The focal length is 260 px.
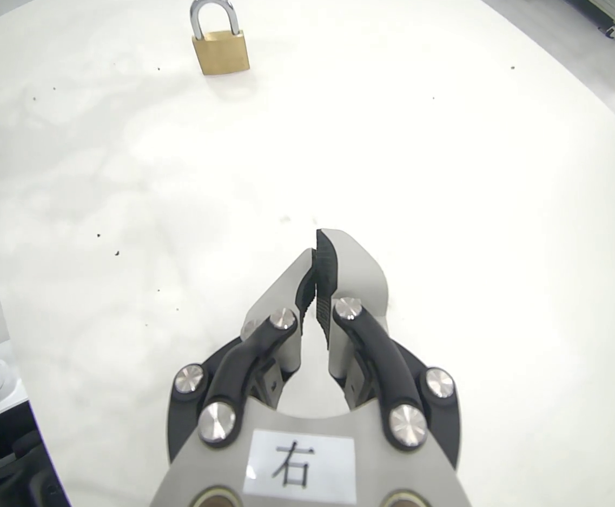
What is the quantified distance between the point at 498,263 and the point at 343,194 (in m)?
0.12

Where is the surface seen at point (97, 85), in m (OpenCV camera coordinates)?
(-0.209, -0.167, 0.230)

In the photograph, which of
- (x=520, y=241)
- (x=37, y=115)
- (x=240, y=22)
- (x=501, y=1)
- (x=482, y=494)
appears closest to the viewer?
(x=482, y=494)

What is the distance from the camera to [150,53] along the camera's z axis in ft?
0.80

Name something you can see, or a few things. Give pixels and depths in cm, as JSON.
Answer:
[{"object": "brass padlock", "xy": [220, 45], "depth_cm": 21.1}, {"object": "white table", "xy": [441, 164], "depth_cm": 21.1}]

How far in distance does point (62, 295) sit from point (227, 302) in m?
0.12

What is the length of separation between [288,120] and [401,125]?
0.329 feet

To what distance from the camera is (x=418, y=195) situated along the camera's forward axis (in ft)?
0.66

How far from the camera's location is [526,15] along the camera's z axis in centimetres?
161.4

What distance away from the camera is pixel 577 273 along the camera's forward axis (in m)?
0.19

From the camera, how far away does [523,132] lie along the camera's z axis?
0.23 meters

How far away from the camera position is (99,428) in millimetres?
149

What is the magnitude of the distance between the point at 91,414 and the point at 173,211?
145mm

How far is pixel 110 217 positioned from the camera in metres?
0.19

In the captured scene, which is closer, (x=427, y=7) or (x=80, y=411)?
(x=80, y=411)

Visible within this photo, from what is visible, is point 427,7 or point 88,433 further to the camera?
point 427,7

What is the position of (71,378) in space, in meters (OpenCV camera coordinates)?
(-0.155, 0.083, 0.156)

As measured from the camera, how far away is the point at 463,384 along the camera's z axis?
0.527 ft
